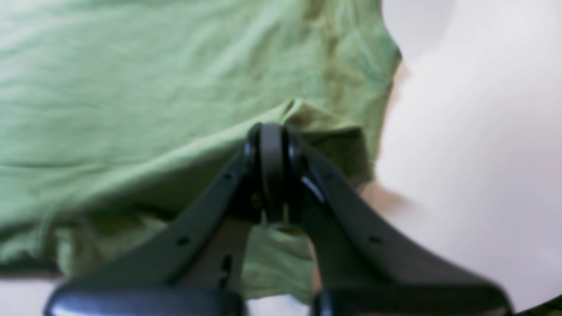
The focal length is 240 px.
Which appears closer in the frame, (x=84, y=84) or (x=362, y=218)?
(x=362, y=218)

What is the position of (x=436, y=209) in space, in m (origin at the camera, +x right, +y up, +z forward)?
(0.121, -0.040, 0.188)

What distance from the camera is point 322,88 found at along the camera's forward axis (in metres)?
0.202

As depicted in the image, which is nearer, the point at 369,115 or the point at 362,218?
the point at 362,218

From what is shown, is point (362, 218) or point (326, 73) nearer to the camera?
point (362, 218)

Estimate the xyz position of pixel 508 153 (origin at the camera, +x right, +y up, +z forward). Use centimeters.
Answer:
(18.9, 0.4, 19.8)

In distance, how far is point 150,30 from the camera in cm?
21.0

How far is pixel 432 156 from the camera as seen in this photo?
19.4 cm

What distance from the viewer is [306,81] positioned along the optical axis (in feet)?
0.669

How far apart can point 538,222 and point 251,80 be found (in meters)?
0.263

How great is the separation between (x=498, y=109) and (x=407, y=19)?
11.1 centimetres

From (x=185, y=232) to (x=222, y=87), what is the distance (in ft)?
0.539

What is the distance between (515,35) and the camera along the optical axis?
21.8cm

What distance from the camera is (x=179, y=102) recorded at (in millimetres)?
202

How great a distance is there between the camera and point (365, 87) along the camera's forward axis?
203mm

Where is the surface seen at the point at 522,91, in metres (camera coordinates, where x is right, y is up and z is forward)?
(0.212, 0.058, 0.208)

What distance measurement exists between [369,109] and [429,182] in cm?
7.5

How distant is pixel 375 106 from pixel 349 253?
0.537 ft

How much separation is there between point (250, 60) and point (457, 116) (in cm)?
18.1

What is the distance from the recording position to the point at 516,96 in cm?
20.7

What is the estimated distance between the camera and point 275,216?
0.321 ft
